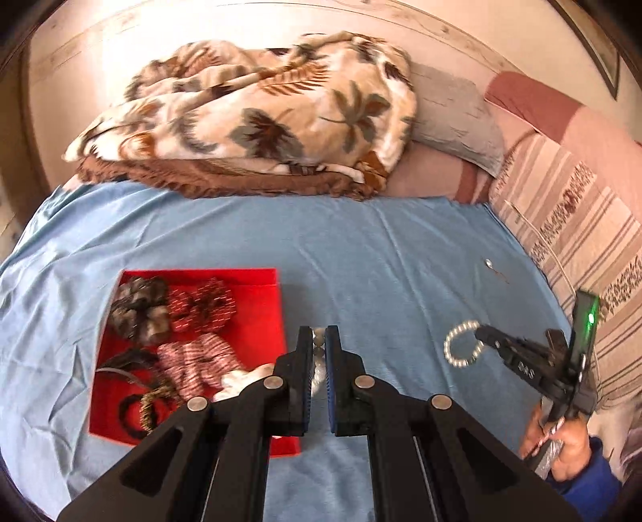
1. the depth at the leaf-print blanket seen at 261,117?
Around 0.394 m.
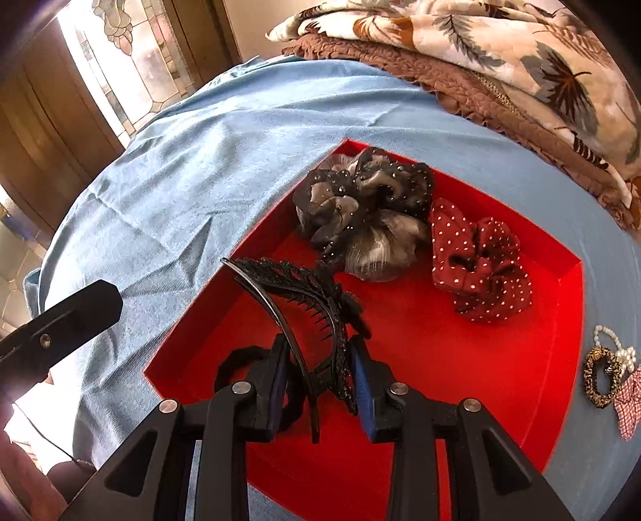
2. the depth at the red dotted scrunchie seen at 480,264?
Around 0.118 m.
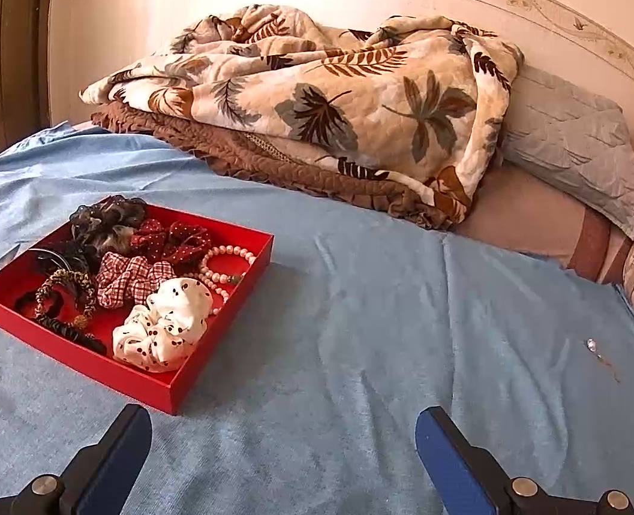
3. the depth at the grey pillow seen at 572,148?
Around 0.532 m.
